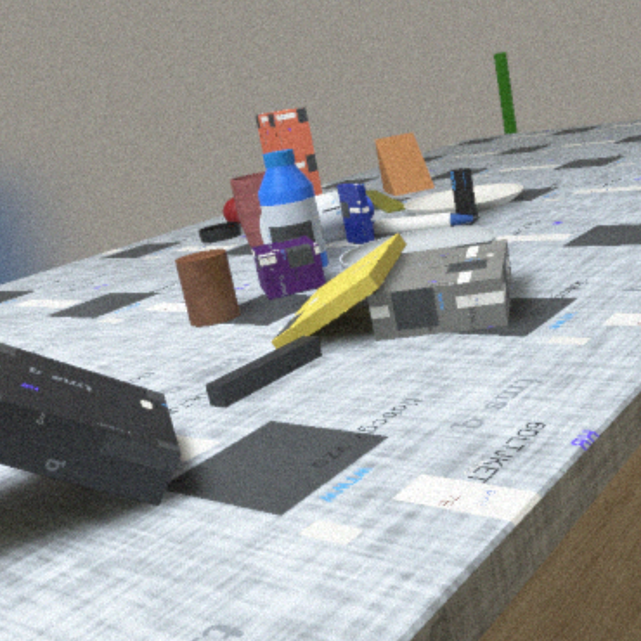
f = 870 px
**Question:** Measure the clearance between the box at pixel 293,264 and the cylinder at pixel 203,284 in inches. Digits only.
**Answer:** 1.3

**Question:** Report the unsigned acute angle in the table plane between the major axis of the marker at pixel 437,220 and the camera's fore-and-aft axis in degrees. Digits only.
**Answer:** 61

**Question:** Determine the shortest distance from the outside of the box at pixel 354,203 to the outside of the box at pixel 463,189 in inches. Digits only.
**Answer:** 3.9

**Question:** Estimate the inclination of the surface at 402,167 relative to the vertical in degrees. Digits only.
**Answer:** 42

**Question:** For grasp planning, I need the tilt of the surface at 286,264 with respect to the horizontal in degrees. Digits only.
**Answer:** 90

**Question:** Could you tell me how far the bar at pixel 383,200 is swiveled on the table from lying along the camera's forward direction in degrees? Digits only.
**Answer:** 5

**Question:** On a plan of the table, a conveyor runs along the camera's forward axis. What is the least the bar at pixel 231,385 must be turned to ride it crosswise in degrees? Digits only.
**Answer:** 49

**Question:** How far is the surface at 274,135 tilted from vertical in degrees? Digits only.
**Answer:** 1

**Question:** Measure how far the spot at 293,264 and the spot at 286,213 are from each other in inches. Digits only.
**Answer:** 3.4

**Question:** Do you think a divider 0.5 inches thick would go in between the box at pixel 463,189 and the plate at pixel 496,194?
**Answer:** yes

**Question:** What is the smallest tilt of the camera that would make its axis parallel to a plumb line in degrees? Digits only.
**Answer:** 75

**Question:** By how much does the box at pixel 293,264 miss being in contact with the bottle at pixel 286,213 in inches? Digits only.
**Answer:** 0.6

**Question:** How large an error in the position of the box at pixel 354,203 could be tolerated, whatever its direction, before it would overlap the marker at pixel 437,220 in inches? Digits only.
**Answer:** 0.5

